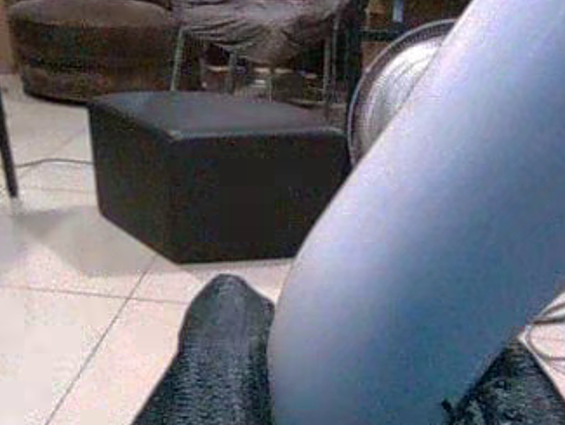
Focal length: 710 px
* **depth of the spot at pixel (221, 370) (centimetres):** 7.1
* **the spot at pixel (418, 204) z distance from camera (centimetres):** 6.3
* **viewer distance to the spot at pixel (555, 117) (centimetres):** 5.9
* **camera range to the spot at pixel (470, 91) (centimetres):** 6.3
